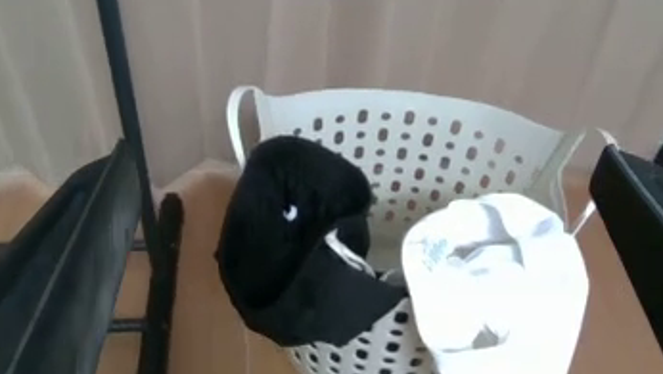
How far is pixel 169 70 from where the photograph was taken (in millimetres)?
1014

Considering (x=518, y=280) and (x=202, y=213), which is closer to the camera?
(x=518, y=280)

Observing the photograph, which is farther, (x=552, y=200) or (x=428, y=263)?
(x=552, y=200)

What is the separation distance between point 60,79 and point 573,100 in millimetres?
917

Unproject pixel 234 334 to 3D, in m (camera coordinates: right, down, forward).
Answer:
(-0.151, 0.230, 0.967)

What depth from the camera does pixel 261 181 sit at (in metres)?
0.676

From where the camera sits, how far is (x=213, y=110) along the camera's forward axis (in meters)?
1.124

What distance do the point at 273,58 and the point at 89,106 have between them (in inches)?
13.72

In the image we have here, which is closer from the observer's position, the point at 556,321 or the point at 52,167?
the point at 556,321

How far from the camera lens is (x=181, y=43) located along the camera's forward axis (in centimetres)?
99.4

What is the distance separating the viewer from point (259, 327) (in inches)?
22.06

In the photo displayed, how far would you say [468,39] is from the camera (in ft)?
3.457

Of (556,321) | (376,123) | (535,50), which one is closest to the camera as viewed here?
(556,321)

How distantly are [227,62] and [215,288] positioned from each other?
0.378 metres

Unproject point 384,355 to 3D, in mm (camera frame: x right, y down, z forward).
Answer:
(63, 203, 749)

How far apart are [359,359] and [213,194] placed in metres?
0.535

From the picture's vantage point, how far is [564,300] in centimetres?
61.8

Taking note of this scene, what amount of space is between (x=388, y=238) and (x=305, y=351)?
1.014ft

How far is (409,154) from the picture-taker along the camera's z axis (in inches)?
38.50

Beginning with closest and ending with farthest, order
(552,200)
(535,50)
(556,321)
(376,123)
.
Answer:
(556,321) → (552,200) → (376,123) → (535,50)

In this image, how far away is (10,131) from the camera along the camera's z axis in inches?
42.84

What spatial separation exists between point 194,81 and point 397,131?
1.183ft

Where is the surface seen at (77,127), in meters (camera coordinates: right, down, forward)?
(-0.453, -0.106, 1.108)
